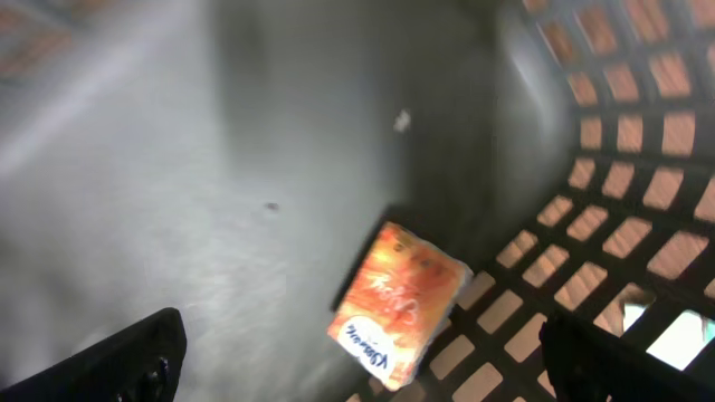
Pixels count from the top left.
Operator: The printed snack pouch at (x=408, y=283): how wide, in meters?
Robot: roughly 0.052 m
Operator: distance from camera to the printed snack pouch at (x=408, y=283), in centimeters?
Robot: Roughly 19.0 cm.
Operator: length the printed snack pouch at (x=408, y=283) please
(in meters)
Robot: My estimate is 0.074 m.
